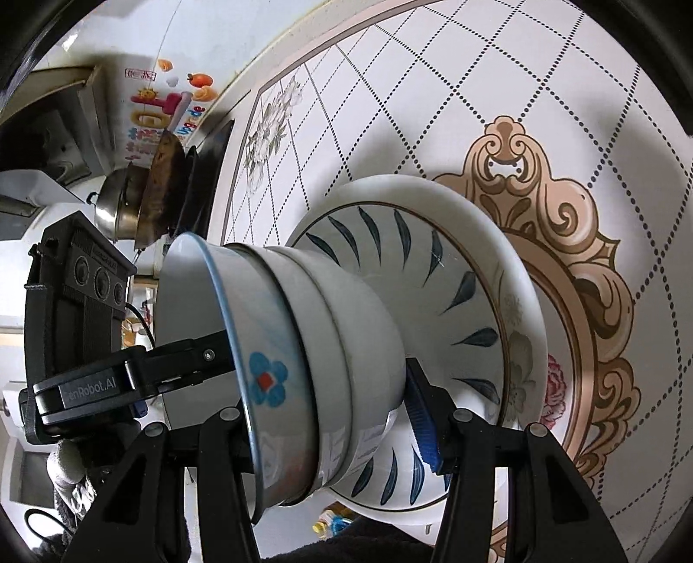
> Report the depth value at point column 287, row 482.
6.8 cm
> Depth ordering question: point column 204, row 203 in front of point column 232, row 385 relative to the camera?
no
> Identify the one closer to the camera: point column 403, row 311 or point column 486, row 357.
point column 486, row 357
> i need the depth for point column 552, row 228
10.6 cm
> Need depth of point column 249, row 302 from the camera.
7.1 cm
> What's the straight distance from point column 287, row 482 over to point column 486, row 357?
8.8 cm
